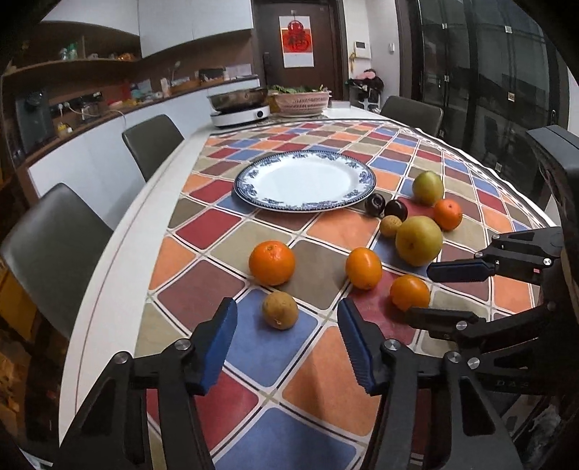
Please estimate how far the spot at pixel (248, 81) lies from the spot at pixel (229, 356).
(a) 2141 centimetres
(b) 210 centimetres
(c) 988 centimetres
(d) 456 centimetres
(b)
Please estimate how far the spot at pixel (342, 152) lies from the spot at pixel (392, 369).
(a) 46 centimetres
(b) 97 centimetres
(a)
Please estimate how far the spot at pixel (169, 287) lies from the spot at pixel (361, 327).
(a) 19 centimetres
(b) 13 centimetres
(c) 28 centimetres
(a)
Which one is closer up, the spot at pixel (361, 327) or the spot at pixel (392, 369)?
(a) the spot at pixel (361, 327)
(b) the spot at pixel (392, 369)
(b)
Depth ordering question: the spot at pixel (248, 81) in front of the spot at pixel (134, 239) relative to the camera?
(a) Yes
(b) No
(b)
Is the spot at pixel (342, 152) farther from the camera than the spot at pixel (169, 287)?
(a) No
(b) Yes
(b)
